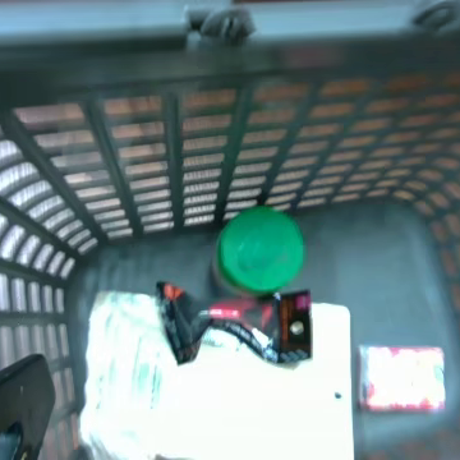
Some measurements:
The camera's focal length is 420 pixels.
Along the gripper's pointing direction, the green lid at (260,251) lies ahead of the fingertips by 206 mm.
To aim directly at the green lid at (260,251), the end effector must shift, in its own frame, down.
